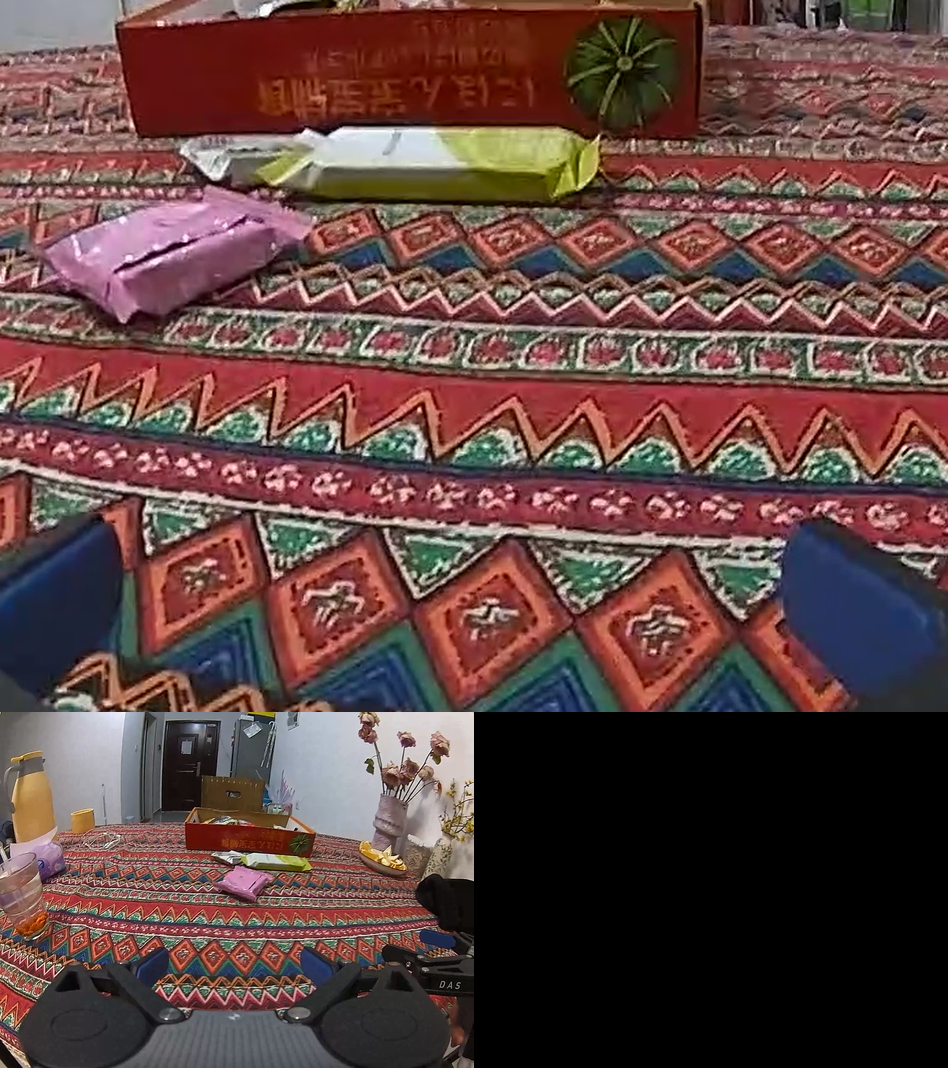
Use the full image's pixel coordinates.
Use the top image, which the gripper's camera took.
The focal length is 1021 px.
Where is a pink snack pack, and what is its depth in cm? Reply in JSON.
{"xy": [174, 256], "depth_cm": 36.2}
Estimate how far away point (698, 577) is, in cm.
22.4
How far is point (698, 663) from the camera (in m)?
0.200
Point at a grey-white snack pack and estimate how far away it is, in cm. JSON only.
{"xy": [236, 156], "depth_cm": 48.1}
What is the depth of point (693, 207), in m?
0.427
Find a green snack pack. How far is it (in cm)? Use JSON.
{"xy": [454, 163], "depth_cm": 44.2}
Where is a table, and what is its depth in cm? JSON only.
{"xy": [591, 393], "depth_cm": 29.9}
